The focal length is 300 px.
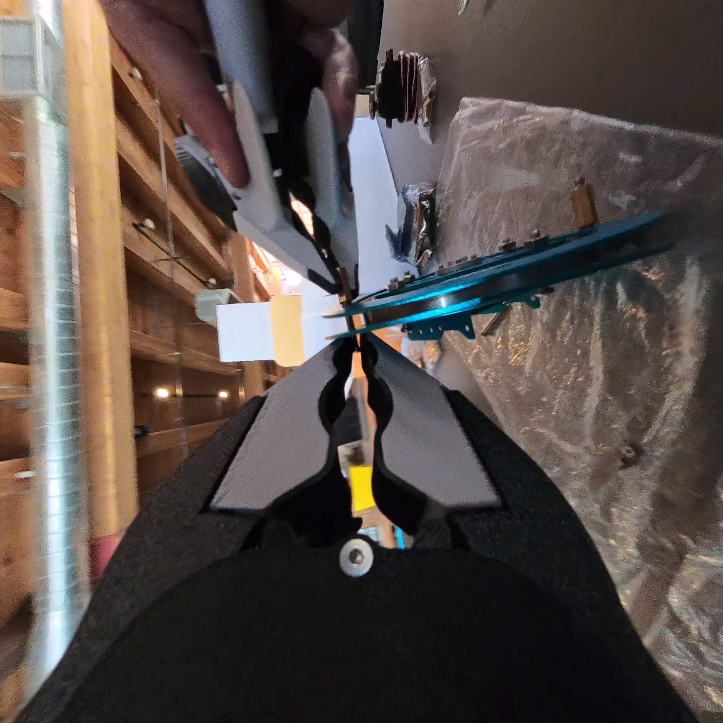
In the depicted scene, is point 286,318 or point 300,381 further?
point 286,318

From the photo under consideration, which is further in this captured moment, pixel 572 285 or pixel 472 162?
pixel 472 162

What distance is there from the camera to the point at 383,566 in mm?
51

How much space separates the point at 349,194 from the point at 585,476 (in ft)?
0.606

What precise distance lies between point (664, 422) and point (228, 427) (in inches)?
5.93

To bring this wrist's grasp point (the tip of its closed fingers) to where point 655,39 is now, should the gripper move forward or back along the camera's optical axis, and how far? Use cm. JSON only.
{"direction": "back", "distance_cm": 5.4}

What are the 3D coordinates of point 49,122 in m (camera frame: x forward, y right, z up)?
(2.341, -2.407, 1.841)

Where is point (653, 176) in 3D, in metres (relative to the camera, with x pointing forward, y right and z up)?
(0.104, 0.100, 0.063)

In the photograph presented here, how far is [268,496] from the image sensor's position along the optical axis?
0.065 meters

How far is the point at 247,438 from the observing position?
79mm

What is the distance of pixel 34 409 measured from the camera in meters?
2.089

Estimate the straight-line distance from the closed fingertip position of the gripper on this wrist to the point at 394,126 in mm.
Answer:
376

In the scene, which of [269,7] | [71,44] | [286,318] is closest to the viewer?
[269,7]

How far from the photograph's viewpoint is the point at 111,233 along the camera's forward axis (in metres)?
2.835

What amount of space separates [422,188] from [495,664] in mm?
334

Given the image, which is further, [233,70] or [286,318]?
[286,318]

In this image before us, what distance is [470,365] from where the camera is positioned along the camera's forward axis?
26.4cm

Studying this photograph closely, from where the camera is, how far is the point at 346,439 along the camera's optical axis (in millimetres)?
2333

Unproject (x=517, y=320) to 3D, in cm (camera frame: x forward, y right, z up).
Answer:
(19.1, 9.8, 2.6)

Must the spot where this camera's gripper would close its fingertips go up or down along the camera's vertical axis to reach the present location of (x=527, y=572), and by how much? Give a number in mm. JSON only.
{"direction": "down", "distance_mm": 51}

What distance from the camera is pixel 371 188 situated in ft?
1.380

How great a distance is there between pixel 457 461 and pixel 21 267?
396.3 centimetres

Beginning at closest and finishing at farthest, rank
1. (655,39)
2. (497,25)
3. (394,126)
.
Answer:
(655,39) → (497,25) → (394,126)

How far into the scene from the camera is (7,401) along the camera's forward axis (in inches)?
93.16

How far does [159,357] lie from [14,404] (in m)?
1.794

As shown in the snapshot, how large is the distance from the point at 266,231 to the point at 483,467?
13.1 centimetres

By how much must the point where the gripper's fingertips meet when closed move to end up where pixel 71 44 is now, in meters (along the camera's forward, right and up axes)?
(2.723, -2.750, 2.986)
